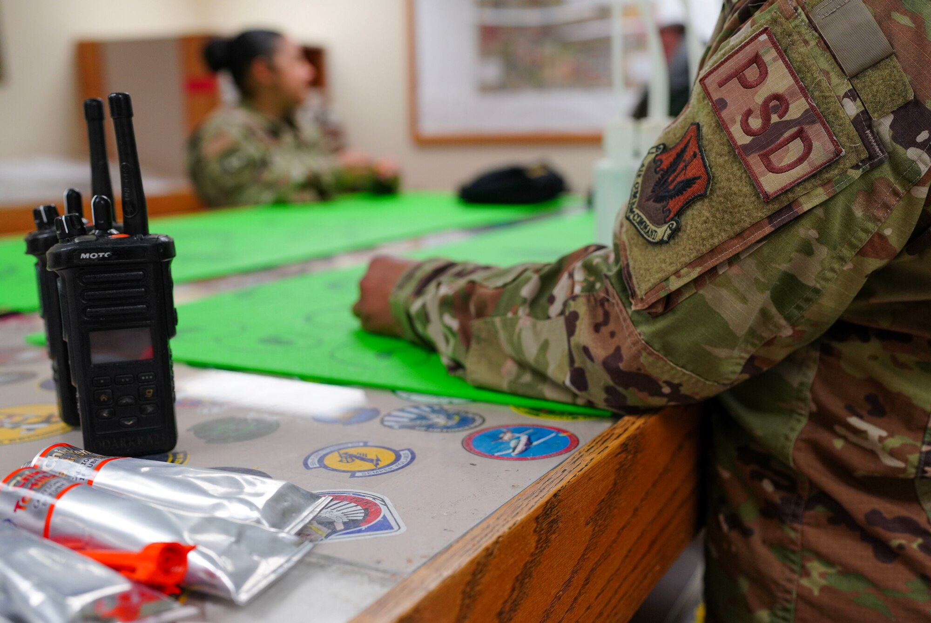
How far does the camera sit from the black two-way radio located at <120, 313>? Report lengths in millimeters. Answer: Close to 757 millimetres.
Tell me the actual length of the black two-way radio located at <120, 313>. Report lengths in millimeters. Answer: About 230 millimetres, I think.
